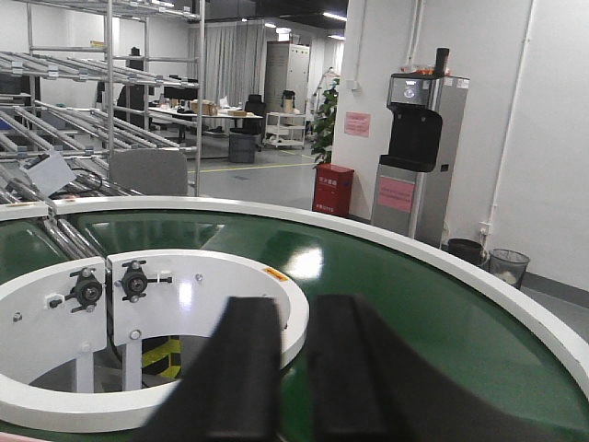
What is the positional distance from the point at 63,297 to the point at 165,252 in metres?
0.251

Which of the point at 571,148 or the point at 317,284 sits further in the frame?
the point at 571,148

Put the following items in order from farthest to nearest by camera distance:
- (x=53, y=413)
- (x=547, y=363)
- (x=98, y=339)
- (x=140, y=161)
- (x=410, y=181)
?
(x=410, y=181)
(x=140, y=161)
(x=98, y=339)
(x=547, y=363)
(x=53, y=413)

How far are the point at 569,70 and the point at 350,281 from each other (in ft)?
7.852

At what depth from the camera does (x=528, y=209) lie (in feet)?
9.877

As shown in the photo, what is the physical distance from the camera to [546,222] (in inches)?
116.31

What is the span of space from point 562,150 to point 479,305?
2190 mm

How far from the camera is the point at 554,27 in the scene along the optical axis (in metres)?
2.773

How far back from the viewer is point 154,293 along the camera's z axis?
3.779ft

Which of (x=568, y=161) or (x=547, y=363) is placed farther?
(x=568, y=161)

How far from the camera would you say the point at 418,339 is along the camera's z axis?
3.058 ft

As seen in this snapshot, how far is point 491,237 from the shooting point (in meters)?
3.187

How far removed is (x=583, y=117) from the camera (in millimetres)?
2725

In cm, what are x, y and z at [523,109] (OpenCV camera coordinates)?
(148.4, -62.1, 295.0)

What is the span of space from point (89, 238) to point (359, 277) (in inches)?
30.47

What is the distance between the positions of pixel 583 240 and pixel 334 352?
10.734ft

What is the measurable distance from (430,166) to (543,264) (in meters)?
0.969

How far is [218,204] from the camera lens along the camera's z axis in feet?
5.496

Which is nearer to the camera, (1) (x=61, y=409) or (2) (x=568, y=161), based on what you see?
(1) (x=61, y=409)

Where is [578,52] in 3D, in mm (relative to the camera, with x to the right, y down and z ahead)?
(1685, -905, 2699)

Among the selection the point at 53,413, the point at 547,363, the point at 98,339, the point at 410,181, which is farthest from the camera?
the point at 410,181

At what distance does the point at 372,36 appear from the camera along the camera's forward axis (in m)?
3.722

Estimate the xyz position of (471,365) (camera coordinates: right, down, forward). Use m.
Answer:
(0.335, 0.297, 0.856)
